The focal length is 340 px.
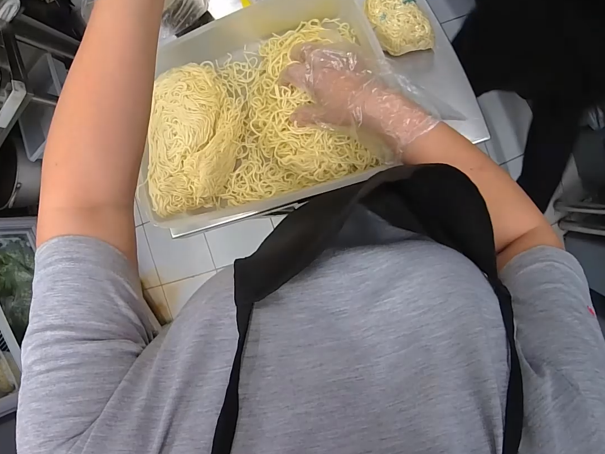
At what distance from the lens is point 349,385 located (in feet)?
0.535

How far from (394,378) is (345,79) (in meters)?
0.280

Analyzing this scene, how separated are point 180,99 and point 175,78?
1.20 inches

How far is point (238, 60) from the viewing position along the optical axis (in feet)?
1.512

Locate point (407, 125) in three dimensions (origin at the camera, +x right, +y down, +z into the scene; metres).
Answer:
(0.100, -0.089, 0.297)

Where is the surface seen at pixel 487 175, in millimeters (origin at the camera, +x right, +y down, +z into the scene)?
(171, -41, 277)

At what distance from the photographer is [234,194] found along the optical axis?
1.523 feet

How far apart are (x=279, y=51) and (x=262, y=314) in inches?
14.21

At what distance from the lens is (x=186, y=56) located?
44.4cm

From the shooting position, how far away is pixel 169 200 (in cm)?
41.5

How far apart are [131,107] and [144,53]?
0.042 metres

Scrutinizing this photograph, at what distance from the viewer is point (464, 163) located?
11.05 inches

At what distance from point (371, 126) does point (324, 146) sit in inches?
3.43

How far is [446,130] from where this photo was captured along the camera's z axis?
29.5 cm

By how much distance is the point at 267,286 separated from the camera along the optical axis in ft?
0.647

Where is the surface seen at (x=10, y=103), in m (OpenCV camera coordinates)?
(-0.720, -0.307, 0.587)

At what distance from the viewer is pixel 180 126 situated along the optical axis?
39.8 cm
